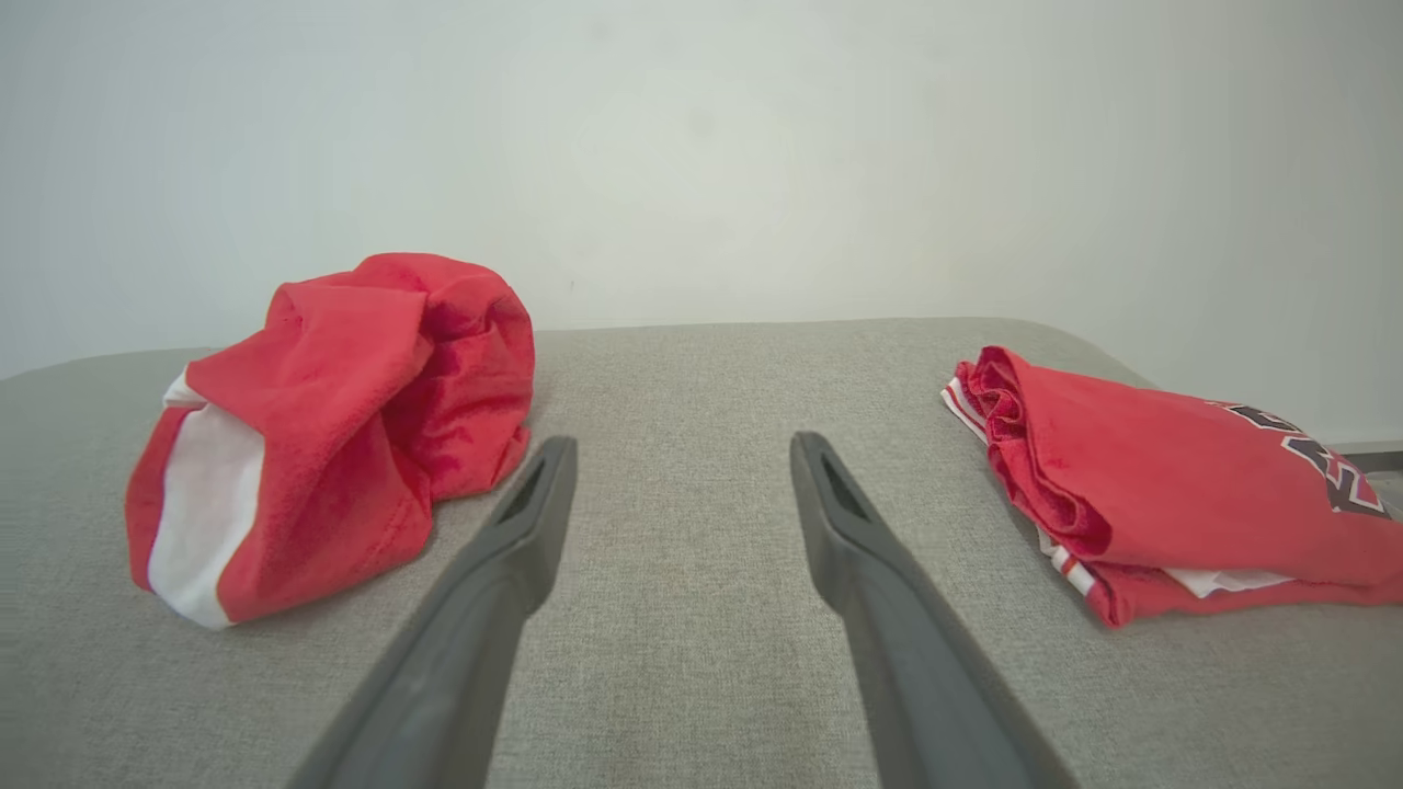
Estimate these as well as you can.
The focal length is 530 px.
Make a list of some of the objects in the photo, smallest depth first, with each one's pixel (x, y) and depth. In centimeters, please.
red cloth: [305, 458], 19.6 cm
red cloth: [1151, 502], 22.0 cm

